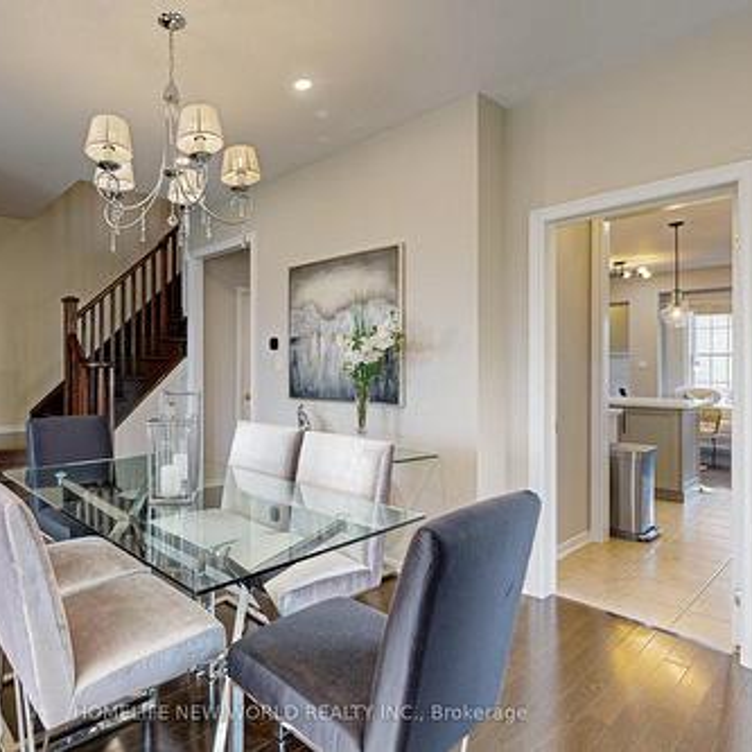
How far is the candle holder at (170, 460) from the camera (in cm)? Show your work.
Opposite edges: (173, 418), (173, 503)
Actual size ≈ 36.5 cm
Size in pixels = 503 − 418 = 85 px
Focal length ≈ 550 px
Depth = focal length × actual size ÷ size in pixels = 550 × 36.5 ÷ 85 = 236.2 cm
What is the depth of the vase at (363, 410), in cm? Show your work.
Opposite edges: (362, 386), (362, 435)
Actual size ≈ 29.5 cm
Size in pixels = 435 − 386 = 49 px
Depth = focal length × actual size ÷ size in pixels = 550 × 29.5 ÷ 49 = 331.1 cm
